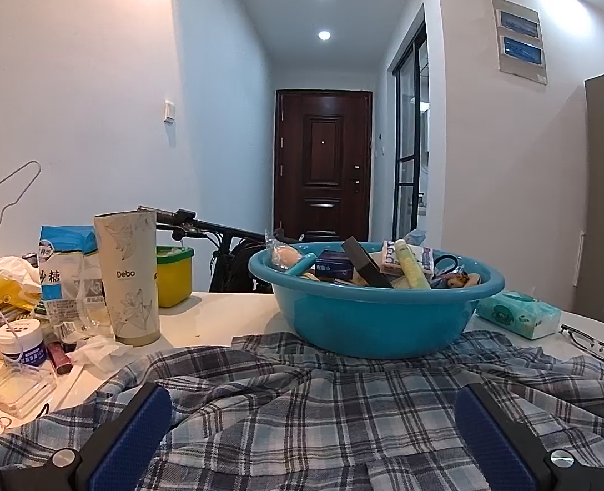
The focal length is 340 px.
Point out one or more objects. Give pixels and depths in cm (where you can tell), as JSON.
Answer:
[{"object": "teal basin", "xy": [370, 322], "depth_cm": 33.0}, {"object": "blue-grey plaid shirt", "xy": [315, 444], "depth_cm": 22.9}, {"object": "yellow tub", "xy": [174, 275], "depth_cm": 52.7}, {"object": "tall beige cup", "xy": [129, 277], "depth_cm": 36.7}, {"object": "sugar bag", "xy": [62, 272], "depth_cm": 36.0}, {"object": "white jar", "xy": [20, 344]}]

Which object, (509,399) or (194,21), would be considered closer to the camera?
(509,399)

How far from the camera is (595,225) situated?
4.439 ft

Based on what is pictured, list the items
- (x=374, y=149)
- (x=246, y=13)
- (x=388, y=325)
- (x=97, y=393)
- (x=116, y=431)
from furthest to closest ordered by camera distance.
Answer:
(x=374, y=149) > (x=246, y=13) > (x=388, y=325) > (x=97, y=393) > (x=116, y=431)

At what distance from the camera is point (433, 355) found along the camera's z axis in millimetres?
369

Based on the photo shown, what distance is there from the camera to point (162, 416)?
0.090m

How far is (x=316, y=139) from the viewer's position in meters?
4.069

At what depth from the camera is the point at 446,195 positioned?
153.3cm

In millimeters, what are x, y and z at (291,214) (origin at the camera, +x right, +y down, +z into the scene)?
(-128, -391, 4244)

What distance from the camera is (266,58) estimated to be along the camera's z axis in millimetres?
3309

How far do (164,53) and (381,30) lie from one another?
7.318 ft

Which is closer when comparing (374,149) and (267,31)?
(267,31)

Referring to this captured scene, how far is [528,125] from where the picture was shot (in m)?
1.421

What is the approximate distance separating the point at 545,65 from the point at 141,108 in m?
1.995

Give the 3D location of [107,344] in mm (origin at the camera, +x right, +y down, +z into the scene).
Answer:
(-221, 105, 328)

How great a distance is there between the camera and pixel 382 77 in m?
3.441

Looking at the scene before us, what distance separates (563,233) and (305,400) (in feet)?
6.216

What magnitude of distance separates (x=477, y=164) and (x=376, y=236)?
2381mm
